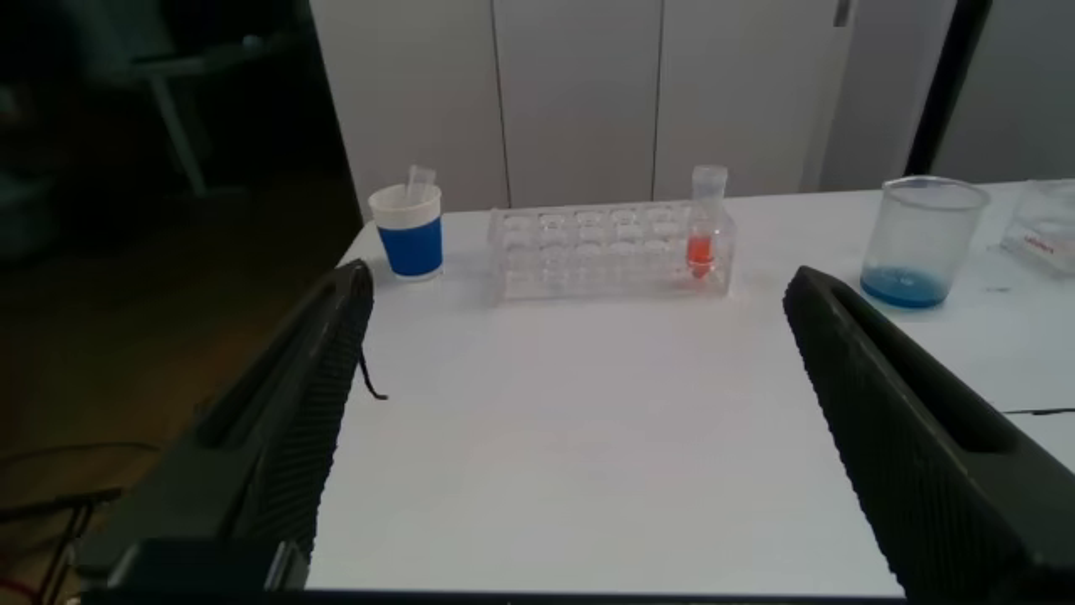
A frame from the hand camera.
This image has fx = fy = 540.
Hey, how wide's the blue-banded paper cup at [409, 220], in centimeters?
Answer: 6.3 cm
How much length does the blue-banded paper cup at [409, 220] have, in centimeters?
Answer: 10.4 cm
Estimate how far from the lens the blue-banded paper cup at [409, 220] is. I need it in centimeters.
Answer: 56.2 cm
